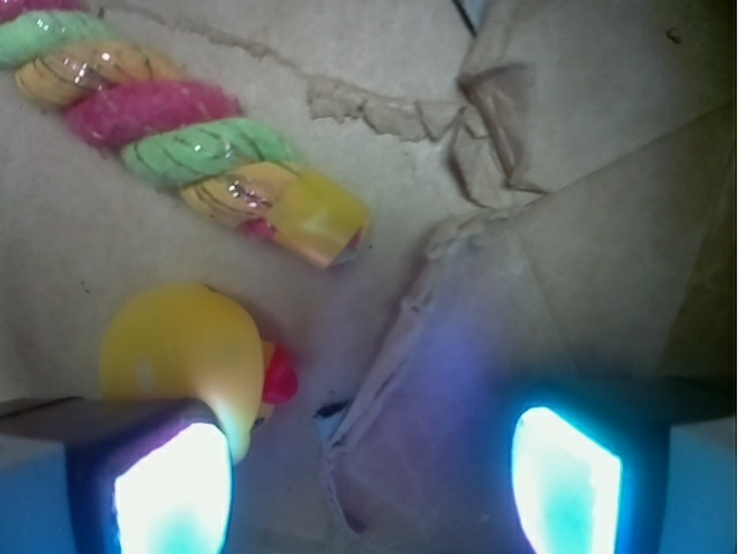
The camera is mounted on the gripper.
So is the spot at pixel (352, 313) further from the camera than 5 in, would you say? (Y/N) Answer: N
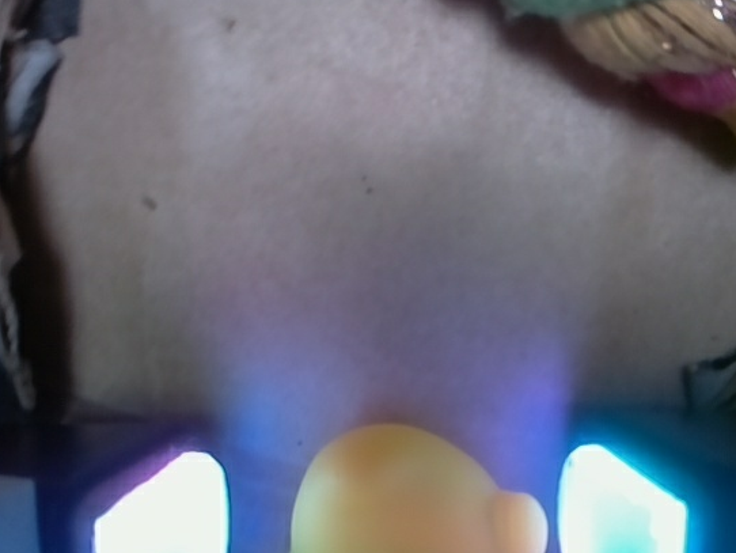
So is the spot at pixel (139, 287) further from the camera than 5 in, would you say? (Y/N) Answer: N
